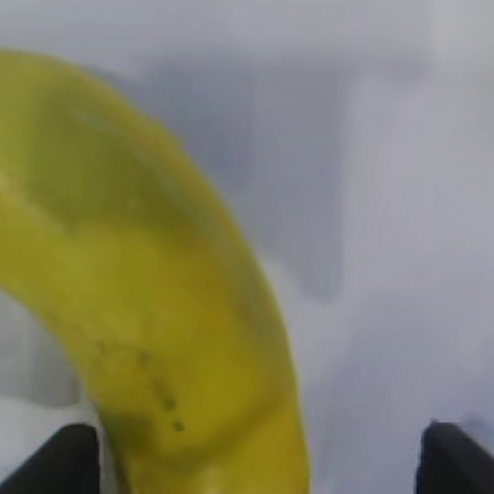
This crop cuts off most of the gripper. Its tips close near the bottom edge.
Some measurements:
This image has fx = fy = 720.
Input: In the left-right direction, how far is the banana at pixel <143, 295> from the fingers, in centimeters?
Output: left by 1.7 cm
